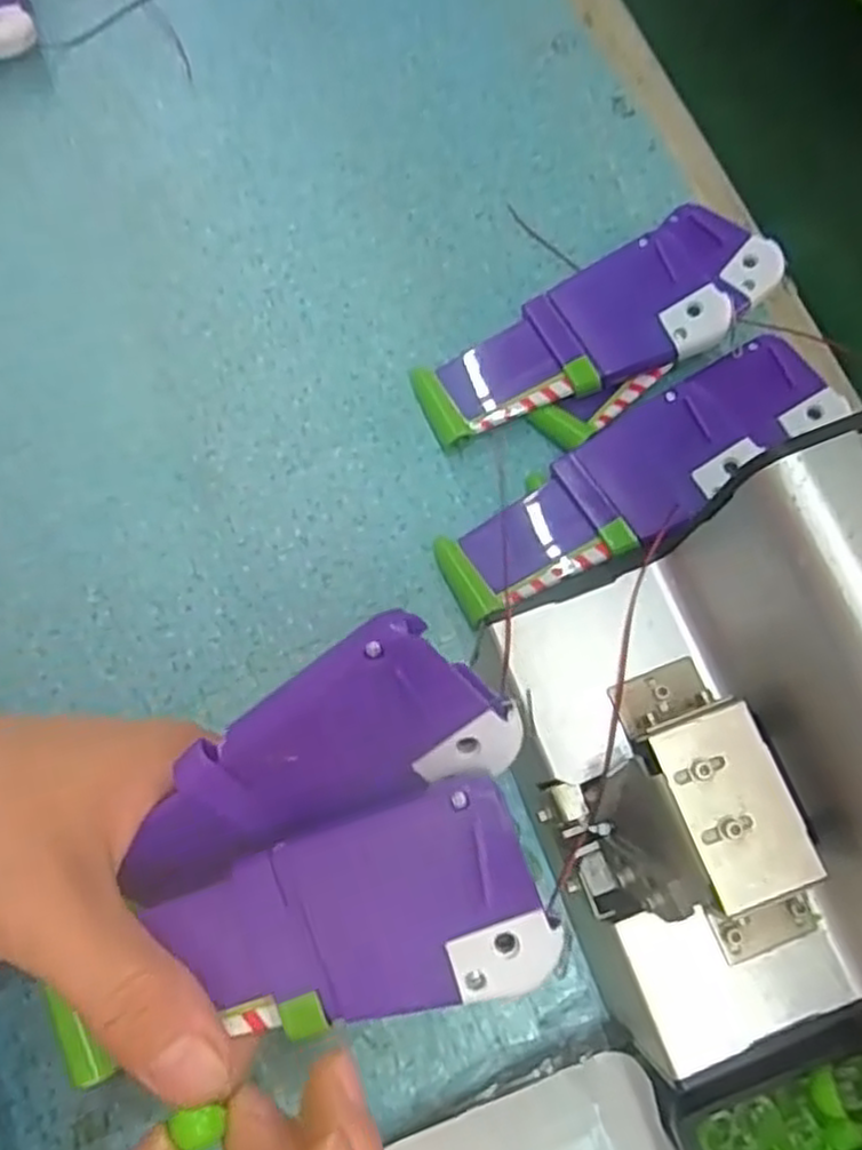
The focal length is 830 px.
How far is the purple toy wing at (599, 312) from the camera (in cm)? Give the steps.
Edge pixels: (436, 438), (767, 238)
Actual size ≈ 15.5 cm
Size in pixels = sqrt((767 - 436)^2 + (438 - 238)^2) = 387 px
Distance = focal length * actual size / size in pixels = 830 * 15.5 / 387 = 33.2 cm
